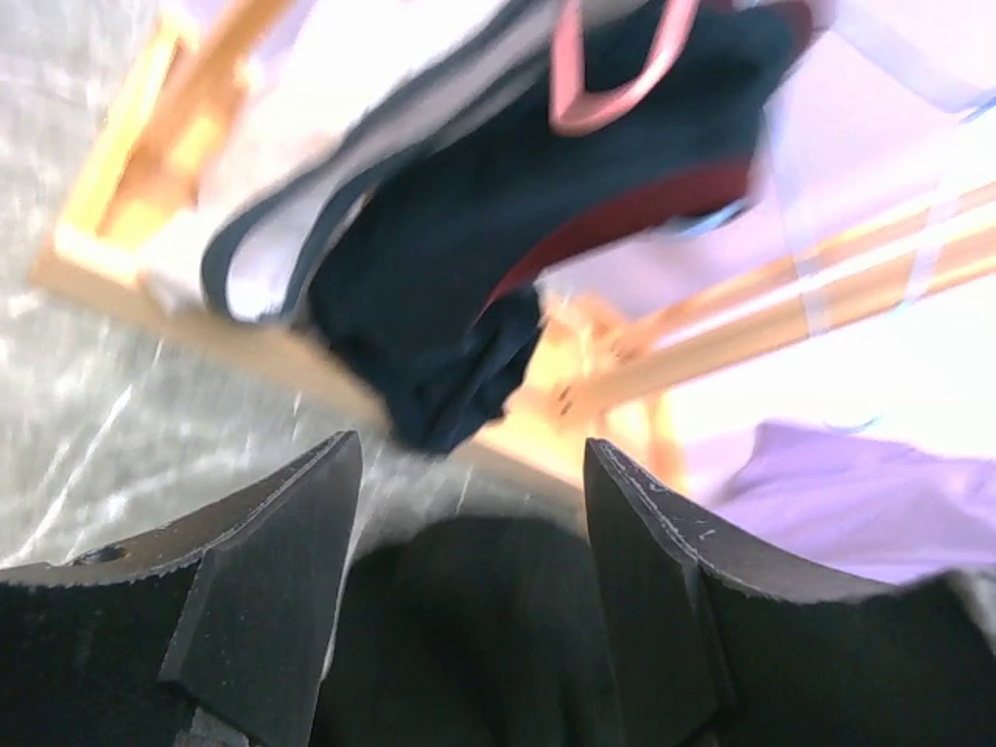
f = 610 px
<question>does the gripper need to shift left to line up with the fabric at x=461, y=217</question>
<answer>yes</answer>
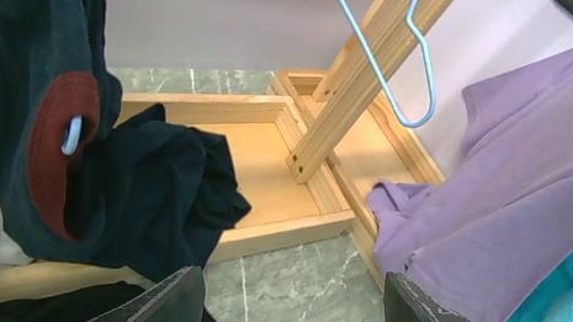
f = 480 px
<question>does the gripper need to shift left to line up with the fabric at x=569, y=135</question>
<answer>no</answer>
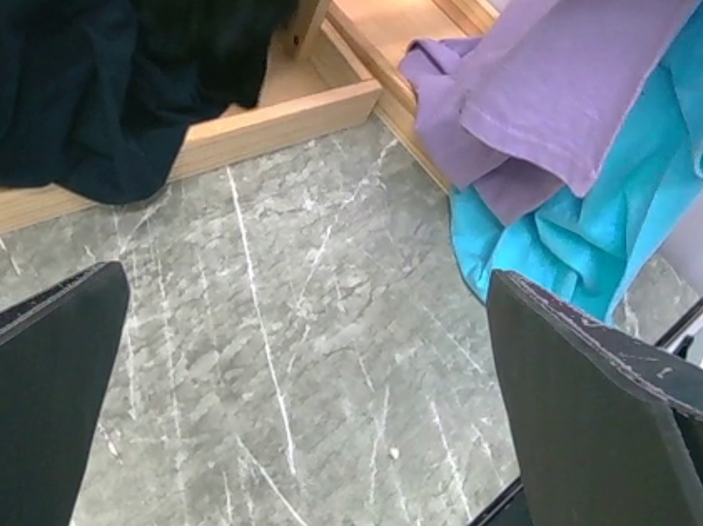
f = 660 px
<question>does the gripper need to shift left to line up with the fabric at x=30, y=74</question>
<answer>yes</answer>
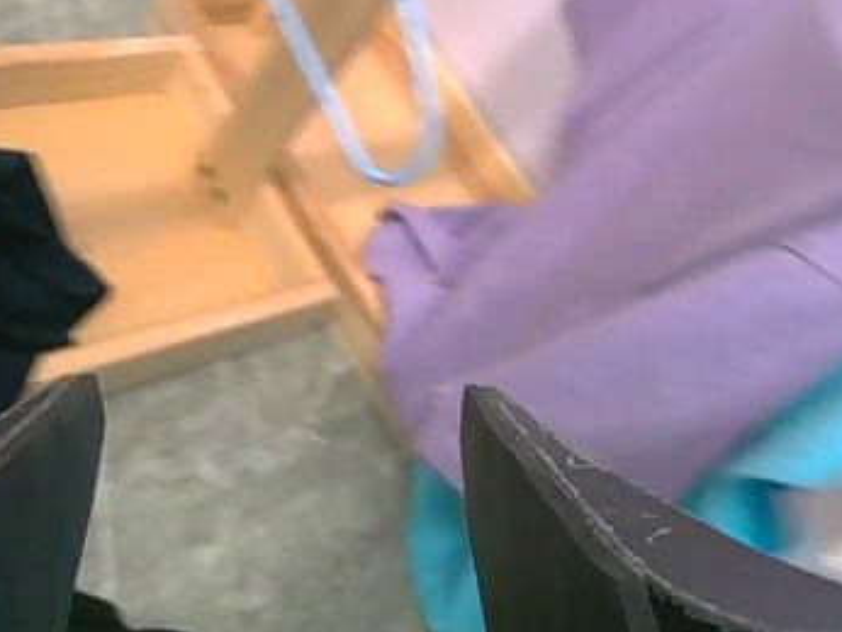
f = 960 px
<question>does the gripper need to shift left to line up with the fabric at x=804, y=125</question>
<answer>no</answer>
